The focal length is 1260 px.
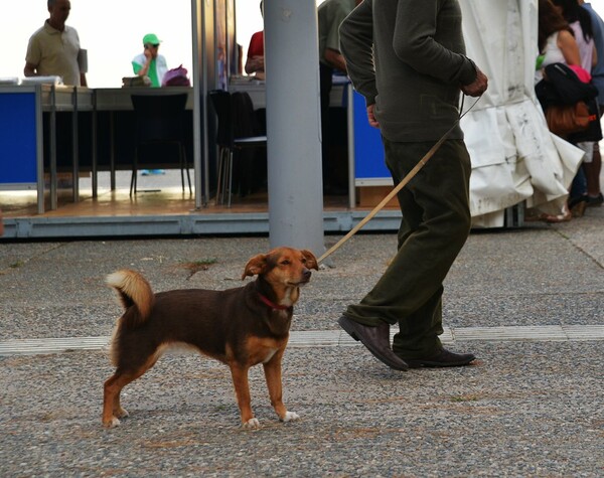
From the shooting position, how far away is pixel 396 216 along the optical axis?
11.2 metres

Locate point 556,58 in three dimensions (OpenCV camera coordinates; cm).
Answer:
(242, -172, 1199)

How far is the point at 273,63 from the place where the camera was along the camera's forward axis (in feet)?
30.2

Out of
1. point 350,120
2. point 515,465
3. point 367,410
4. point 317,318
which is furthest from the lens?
point 350,120

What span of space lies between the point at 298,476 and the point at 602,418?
4.45 ft

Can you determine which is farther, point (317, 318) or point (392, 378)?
point (317, 318)

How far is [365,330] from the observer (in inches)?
219

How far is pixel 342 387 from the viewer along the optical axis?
5.49m

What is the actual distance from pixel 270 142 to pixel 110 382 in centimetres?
462

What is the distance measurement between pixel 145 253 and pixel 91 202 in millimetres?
2849

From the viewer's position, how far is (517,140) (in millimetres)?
10844

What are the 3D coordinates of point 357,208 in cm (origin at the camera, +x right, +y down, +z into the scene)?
(51, -27, 1141)

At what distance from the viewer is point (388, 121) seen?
5.65 meters

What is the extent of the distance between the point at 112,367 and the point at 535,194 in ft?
19.4

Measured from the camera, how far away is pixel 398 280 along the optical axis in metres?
5.57

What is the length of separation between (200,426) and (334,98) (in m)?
8.55

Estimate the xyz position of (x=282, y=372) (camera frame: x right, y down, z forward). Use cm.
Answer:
(-9, 62, 584)

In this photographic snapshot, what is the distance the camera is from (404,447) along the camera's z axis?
14.8ft

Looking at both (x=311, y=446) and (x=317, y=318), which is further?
(x=317, y=318)

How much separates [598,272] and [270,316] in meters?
4.58

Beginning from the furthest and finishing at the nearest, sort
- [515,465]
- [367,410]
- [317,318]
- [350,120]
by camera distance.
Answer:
1. [350,120]
2. [317,318]
3. [367,410]
4. [515,465]

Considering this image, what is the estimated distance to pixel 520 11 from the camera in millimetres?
10695

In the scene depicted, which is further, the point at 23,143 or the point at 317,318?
the point at 23,143
